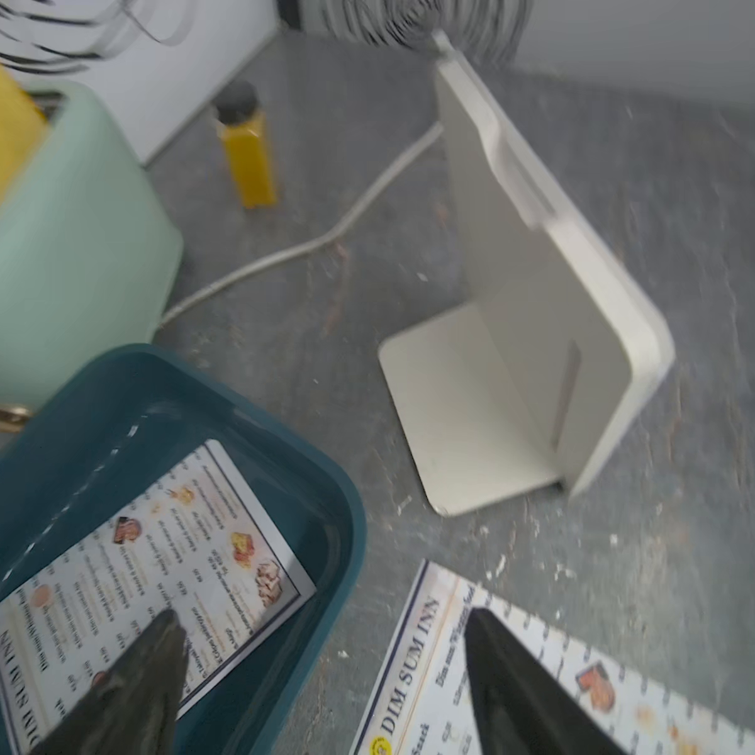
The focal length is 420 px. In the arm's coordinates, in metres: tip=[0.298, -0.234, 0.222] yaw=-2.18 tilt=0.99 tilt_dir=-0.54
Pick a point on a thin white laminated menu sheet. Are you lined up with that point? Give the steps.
Thin white laminated menu sheet: at (190, 552)
Spot straight below the gripper: (356, 632)
Offset right in the picture ≈ -0.121 m
Offset up in the picture ≈ 0.049 m
Picture right, in the arm's axes = (cos(yaw), sin(yaw)) = (cos(-2.18), sin(-2.18)) = (-0.572, -0.820)
Picture up, in the arm's axes = (-sin(yaw), cos(yaw)) = (0.820, -0.572)
Move = offset right × picture right + offset up × picture up = -0.121 × (-0.572, -0.820) + 0.049 × (0.820, -0.572) = (0.109, 0.071) m
Goal = tip + move = (0.298, -0.234) + (0.109, 0.071) = (0.407, -0.163) m
Distance to move = √(0.109² + 0.071²) = 0.130 m
Lined up (within 0.02 m)? 0.130 ≥ 0.02, so no
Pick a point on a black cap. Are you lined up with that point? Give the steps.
Black cap: at (236, 103)
Spot straight below the gripper: (356, 632)
Offset right in the picture ≈ -0.089 m
Offset up in the picture ≈ 0.396 m
Picture right, in the arm's axes = (cos(yaw), sin(yaw)) = (cos(-2.18), sin(-2.18)) = (-0.572, -0.820)
Picture up, in the arm's axes = (-sin(yaw), cos(yaw)) = (0.820, -0.572)
Move = offset right × picture right + offset up × picture up = -0.089 × (-0.572, -0.820) + 0.396 × (0.820, -0.572) = (0.376, -0.154) m
Goal = tip + move = (0.298, -0.234) + (0.376, -0.154) = (0.674, -0.388) m
Distance to move = √(0.376² + (-0.154)²) = 0.406 m
Lined up (within 0.02 m)? 0.406 ≥ 0.02, so no
